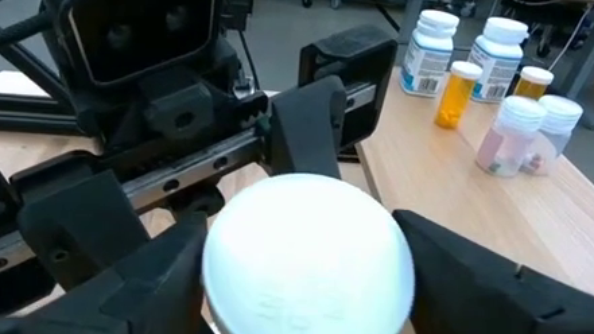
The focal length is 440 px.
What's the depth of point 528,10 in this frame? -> About 2.74 m.
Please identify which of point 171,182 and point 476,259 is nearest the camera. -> Point 476,259.
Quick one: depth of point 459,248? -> About 0.08 m.
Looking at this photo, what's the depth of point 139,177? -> About 0.15 m.
